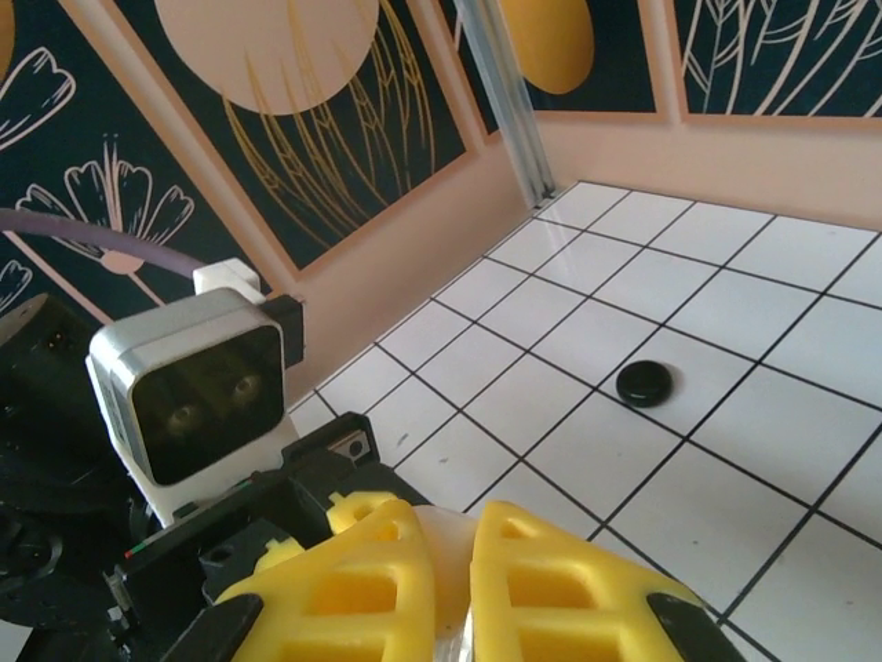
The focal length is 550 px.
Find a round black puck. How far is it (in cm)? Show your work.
Location: (644, 382)
Endpoints: (616, 384), (671, 384)
Apparent size = 671 - 616 = 55 px
Actual size: about 4.7 cm
Depth = focal length * actual size / apparent size = 550 * 4.7 / 55 = 47.0 cm
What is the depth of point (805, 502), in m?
0.374
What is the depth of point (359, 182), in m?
0.736
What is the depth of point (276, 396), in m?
0.162
